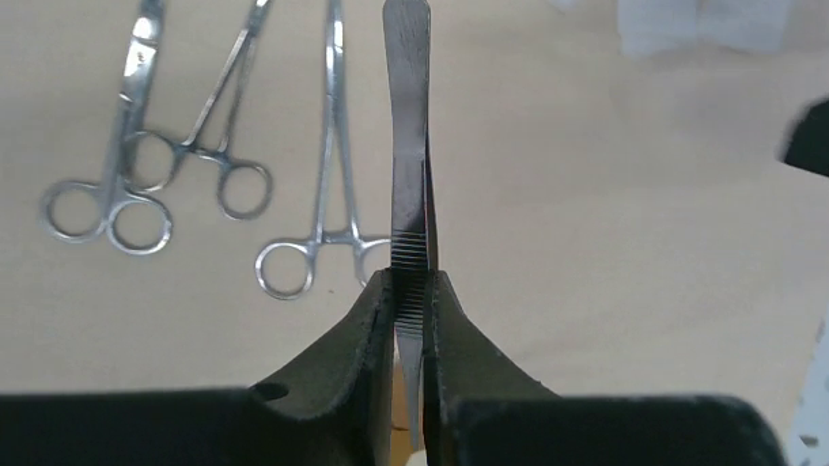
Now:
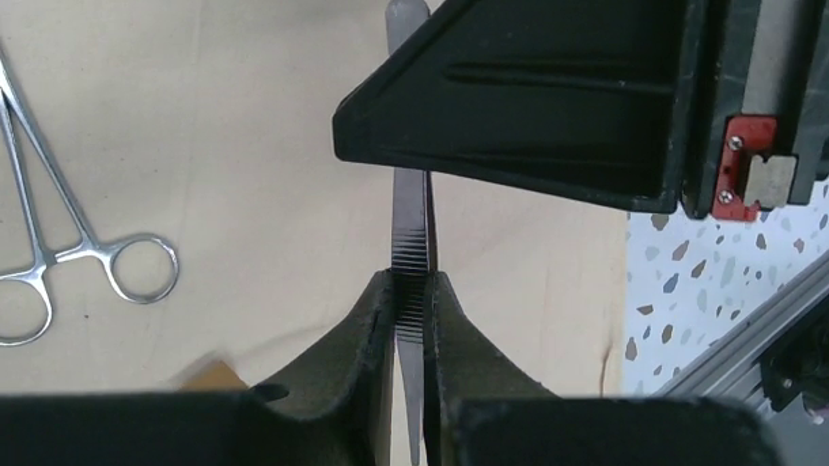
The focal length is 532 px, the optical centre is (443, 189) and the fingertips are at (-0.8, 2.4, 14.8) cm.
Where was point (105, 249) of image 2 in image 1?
[362, 242]
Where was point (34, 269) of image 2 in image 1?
[310, 243]
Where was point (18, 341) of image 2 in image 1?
[284, 296]
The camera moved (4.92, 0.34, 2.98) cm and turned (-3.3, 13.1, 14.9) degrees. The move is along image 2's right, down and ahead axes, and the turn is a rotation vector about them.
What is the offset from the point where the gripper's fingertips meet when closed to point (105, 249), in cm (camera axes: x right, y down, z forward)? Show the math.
In image 1: (362, 242)
Lens distortion: small
With the camera's turn undone = (362, 242) rotated by (3.3, -13.1, -14.9) degrees = (247, 250)
Disparity in x = 247 - 105 = 142 px
Pixels from centre = 247 - 443 = -196 px
Depth = (focal length · move right - pixels from centre · move ahead) / disparity = (532 · 4.92 - (-196) · 2.98) / 142 = (2617.44 - (-584.08)) / 142 = 3201.52 / 142 = 22.5 cm
Right of the camera ≈ -14.5 cm
Down from the camera ≈ 2.6 cm
Offset = (right, down, depth) - fingertips = (-14.5, 2.6, 22.5) - (-0.8, 2.4, 14.8) = (-13.7, 0.2, 7.7) cm
Between the fingers? no
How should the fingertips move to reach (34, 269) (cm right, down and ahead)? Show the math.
In image 1: (310, 243)
Lens distortion: small
With the camera's turn undone = (310, 243) rotated by (3.3, -13.1, -14.9) degrees = (190, 267)
Disparity in x = 190 - 34 = 156 px
Pixels from centre = 190 - 443 = -253 px
Depth = (focal length · move right - pixels from centre · move ahead) / disparity = (532 · 4.92 - (-253) · 2.98) / 156 = (2617.44 - (-753.94)) / 156 = 3371.38 / 156 = 21.6 cm
Right of the camera ≈ -16.9 cm
Down from the camera ≈ 3.3 cm
Offset = (right, down, depth) - fingertips = (-16.9, 3.3, 21.6) - (-0.8, 2.4, 14.8) = (-16.1, 0.9, 6.8) cm
Between the fingers? no
